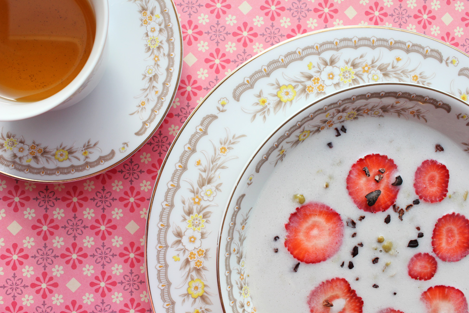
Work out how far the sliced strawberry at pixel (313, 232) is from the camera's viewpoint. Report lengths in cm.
21.6 centimetres
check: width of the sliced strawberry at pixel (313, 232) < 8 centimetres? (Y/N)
Y
